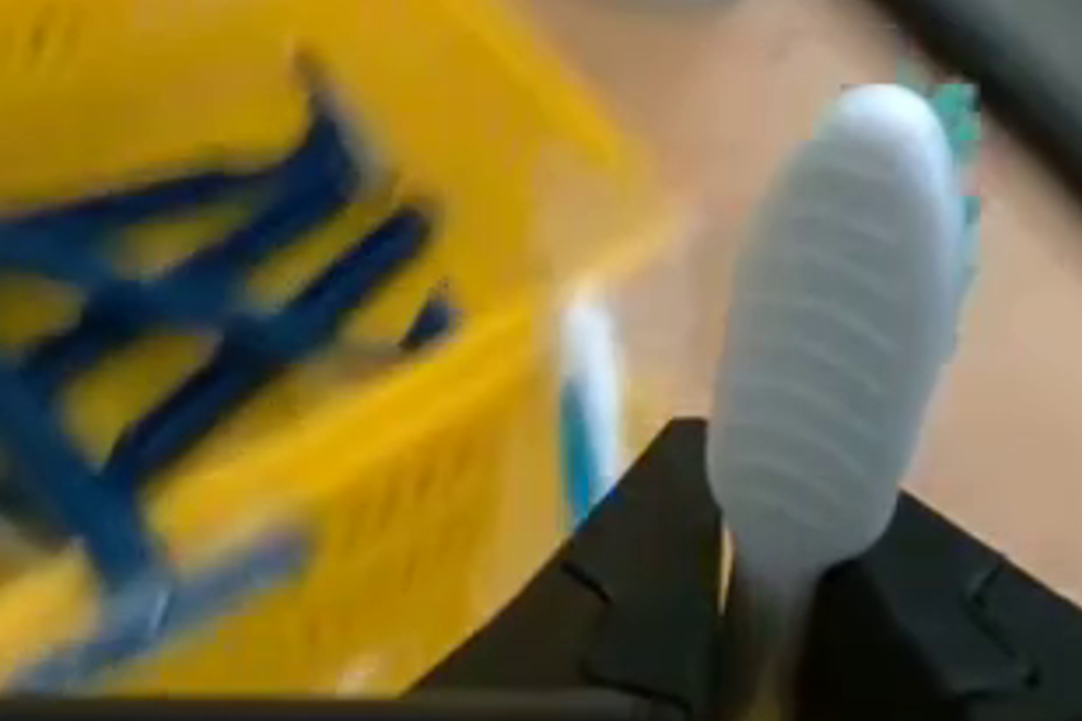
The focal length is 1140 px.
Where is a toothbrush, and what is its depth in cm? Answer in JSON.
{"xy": [852, 271], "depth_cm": 7.2}
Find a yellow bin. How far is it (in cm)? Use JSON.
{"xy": [12, 75], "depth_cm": 21.2}
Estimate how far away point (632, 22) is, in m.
0.323
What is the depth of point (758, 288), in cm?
7.6
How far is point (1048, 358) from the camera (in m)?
0.296
